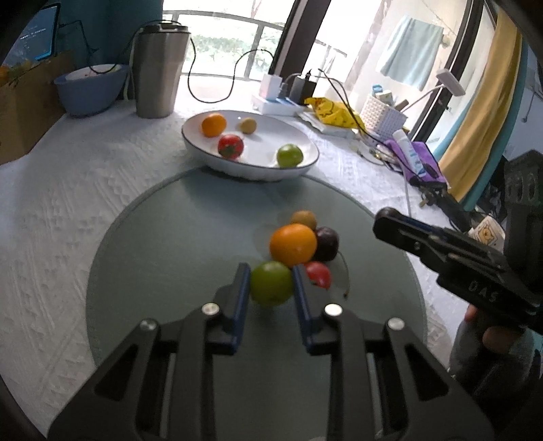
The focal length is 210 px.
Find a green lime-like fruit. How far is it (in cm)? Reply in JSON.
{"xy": [272, 283], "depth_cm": 11.6}
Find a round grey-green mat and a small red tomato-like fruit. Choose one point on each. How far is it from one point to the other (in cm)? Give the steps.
Round grey-green mat: at (163, 258), depth ~ 13.6 cm
Small red tomato-like fruit: at (318, 274), depth ~ 13.5 cm
Difference across the image ~ 11.1 cm
Depth difference = 13.6 - 13.5 = 0.1 cm
Total distance = sqrt(difference across the image**2 + depth difference**2) = sqrt(11.1**2 + 0.1**2) = 11.1 cm
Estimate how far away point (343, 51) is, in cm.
155.0
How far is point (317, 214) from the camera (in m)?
0.218
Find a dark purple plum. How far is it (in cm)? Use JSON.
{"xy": [326, 243], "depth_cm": 16.3}
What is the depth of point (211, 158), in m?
0.185
